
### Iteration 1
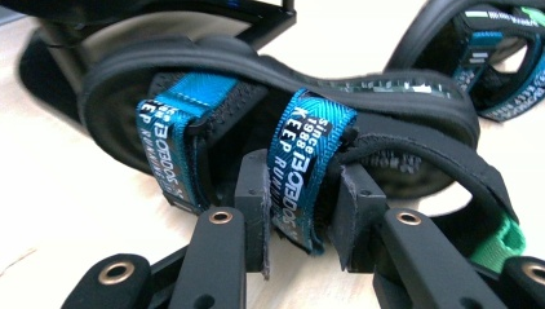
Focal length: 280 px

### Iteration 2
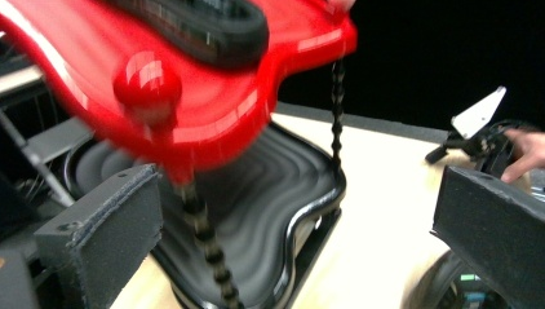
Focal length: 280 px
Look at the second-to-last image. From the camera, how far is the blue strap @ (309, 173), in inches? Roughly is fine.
3 inches
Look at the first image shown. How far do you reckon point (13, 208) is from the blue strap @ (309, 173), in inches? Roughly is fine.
8 inches
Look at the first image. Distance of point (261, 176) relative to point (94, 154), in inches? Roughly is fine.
7 inches
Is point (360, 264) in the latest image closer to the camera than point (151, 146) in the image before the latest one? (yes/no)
no
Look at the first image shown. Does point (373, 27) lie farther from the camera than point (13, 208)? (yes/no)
yes
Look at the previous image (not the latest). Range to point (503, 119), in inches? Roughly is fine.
8 inches
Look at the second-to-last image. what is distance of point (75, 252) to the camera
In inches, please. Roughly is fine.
6 inches
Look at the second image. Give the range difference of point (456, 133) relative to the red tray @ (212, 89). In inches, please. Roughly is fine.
13 inches
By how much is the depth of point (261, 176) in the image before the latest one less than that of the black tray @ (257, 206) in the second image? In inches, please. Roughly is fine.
12 inches
